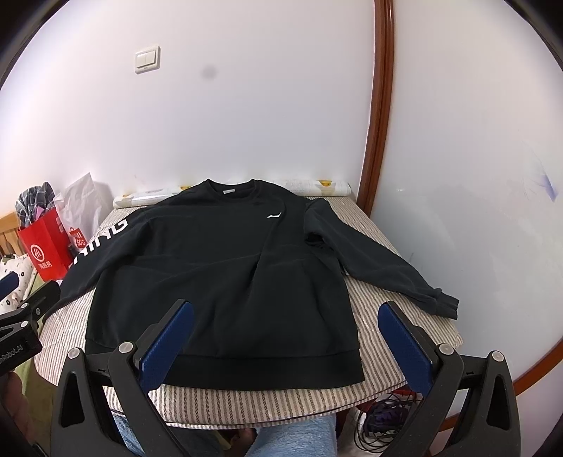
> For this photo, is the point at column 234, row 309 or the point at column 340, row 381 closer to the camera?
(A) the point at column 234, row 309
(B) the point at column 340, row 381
(B) the point at column 340, row 381
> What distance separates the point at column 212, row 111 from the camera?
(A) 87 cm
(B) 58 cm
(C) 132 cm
(B) 58 cm
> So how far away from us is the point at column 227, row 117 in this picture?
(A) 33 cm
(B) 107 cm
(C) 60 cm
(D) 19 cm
(C) 60 cm
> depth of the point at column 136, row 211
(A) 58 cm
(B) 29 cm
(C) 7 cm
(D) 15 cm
(A) 58 cm
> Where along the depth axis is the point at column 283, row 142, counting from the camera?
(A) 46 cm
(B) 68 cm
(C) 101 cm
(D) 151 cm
(B) 68 cm
